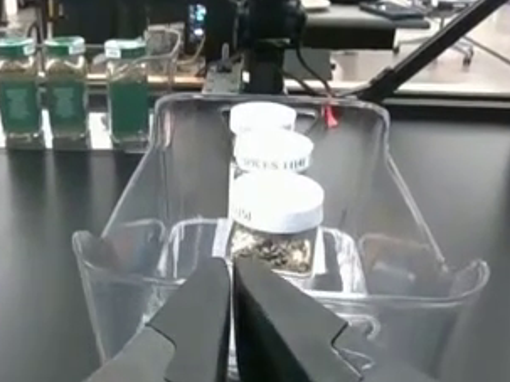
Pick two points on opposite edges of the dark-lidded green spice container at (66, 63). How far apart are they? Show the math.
Actual size ≈ 11.0 cm
Opposite edges: (65, 37), (65, 138)
Size in the image = 138 − 37 = 101 px
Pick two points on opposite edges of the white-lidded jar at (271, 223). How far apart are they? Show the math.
Actual size ≈ 4.0 cm
Opposite edges: (232, 220), (319, 227)
Size in the image = √((319 − 232)² + (227 − 220)²) = 87 px
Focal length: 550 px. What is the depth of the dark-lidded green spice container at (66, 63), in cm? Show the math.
Distance = focal length × actual size / size in the image = 550 × 11.0 / 101 = 59.9 cm
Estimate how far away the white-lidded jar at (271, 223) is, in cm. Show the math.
Distance = focal length × actual size / size in the image = 550 × 4.0 / 87 = 25.3 cm
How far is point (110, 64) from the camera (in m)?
0.59
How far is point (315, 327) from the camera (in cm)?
7.4
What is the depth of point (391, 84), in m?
0.72
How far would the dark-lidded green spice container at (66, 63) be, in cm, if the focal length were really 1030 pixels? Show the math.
Distance = focal length × actual size / size in the image = 1030 × 11.0 / 101 = 112.2 cm
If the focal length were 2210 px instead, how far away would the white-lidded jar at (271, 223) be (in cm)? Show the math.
Distance = focal length × actual size / size in the image = 2210 × 4.0 / 87 = 101.6 cm
